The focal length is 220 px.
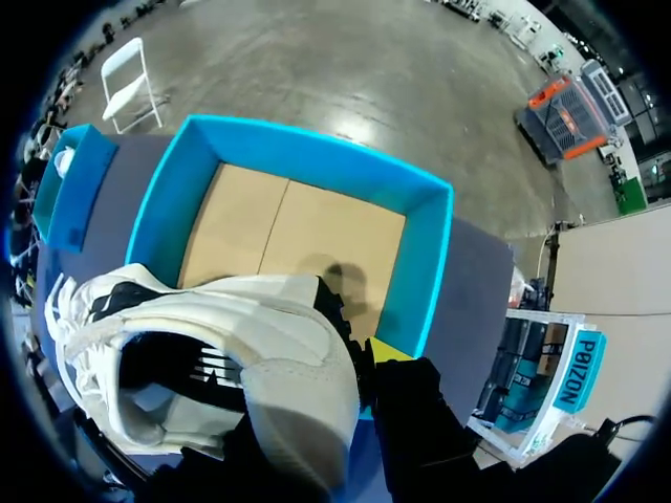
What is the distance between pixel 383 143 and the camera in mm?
1274

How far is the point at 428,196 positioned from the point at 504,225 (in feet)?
5.229

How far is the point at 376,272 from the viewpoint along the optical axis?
361mm

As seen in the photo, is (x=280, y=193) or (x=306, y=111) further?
(x=306, y=111)

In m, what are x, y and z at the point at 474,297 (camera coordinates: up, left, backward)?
(-0.081, -0.257, -0.400)

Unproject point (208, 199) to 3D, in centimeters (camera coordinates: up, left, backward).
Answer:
(10.1, 24.6, -31.7)

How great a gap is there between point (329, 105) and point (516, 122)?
2.261 meters

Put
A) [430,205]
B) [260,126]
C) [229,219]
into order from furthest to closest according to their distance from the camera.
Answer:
[229,219]
[430,205]
[260,126]

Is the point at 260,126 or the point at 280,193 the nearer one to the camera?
the point at 260,126

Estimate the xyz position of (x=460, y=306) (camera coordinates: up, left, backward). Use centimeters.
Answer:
(-9.7, -21.9, -39.1)

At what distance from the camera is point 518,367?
2.869ft

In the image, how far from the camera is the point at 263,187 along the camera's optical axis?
0.338 meters

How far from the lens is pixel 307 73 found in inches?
48.34

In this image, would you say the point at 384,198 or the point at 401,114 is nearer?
the point at 384,198

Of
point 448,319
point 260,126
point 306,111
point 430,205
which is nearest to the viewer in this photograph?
point 260,126

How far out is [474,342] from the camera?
39.1cm

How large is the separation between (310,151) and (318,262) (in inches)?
6.65

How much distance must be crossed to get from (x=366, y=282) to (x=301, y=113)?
4.330 feet

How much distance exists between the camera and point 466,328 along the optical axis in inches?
15.32

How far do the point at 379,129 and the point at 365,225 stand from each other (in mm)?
1226

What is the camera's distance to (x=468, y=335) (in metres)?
0.389

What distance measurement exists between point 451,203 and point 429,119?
5.208 ft

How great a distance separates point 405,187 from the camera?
0.927 ft
